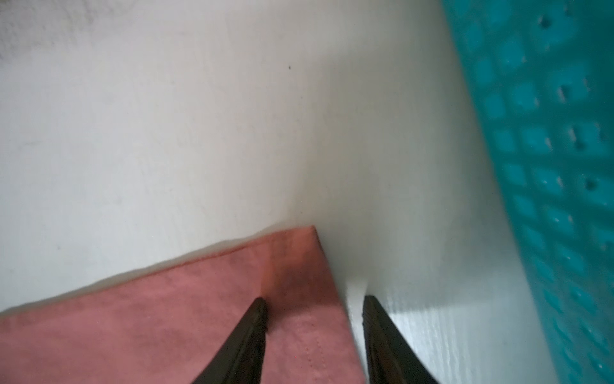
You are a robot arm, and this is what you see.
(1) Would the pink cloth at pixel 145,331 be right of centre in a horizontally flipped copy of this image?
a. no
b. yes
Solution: b
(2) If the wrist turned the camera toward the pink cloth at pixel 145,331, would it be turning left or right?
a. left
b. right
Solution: a
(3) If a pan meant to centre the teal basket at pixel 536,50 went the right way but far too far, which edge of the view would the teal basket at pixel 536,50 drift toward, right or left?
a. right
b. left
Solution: b
